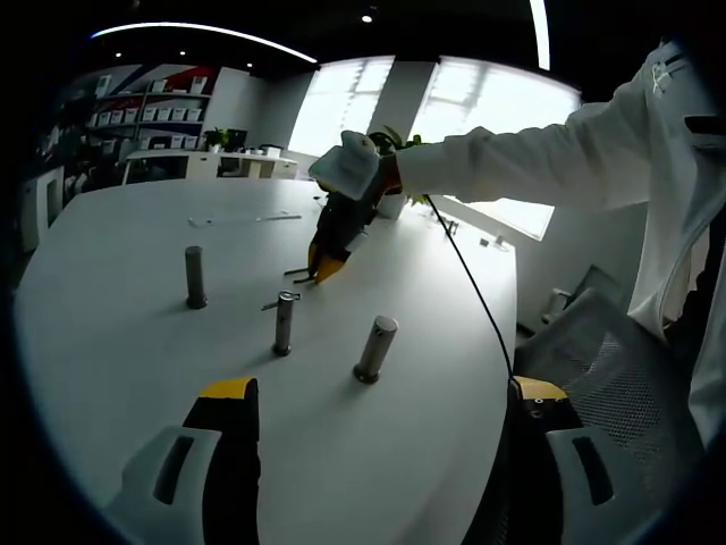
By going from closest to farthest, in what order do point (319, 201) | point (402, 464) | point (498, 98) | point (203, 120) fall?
point (402, 464)
point (319, 201)
point (498, 98)
point (203, 120)

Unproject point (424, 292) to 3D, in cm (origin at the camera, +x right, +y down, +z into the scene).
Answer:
(8.3, 2.8, 42.3)

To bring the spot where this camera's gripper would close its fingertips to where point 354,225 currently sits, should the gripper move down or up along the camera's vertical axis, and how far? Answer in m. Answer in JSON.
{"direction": "up", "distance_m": 0.123}

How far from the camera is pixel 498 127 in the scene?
1942 mm

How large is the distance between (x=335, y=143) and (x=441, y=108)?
1696 mm

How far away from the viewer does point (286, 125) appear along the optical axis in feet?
12.010

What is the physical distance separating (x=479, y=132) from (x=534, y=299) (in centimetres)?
239.4

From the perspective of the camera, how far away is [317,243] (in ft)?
1.091

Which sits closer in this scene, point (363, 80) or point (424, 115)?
point (424, 115)

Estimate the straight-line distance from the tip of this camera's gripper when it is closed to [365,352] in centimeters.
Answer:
8.6

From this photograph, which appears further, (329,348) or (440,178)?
(440,178)

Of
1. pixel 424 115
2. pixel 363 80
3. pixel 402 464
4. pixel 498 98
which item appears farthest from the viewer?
pixel 363 80

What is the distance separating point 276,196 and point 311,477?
0.808 metres

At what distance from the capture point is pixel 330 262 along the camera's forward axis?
320 mm

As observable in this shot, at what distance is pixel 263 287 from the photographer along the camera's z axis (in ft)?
0.937

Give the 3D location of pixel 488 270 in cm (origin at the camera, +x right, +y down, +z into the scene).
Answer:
(35.7, -1.9, 72.3)

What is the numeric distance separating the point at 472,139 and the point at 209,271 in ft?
1.272

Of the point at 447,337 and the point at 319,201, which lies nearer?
the point at 447,337

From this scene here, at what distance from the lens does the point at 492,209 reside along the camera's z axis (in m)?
2.215

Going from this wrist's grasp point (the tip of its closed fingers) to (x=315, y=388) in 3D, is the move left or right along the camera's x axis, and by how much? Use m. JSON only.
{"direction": "left", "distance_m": 0.057}

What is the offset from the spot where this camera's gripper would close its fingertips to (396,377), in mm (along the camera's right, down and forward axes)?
(15, 43, 110)

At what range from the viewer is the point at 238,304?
24.0 centimetres

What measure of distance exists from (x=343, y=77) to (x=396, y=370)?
4263 millimetres

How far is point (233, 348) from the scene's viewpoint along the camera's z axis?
187 mm

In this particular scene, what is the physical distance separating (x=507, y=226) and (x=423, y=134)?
4.634ft

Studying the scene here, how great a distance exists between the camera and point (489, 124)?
198.3 cm

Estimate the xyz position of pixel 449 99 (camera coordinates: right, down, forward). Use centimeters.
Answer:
(82.3, -204.7, 212.5)
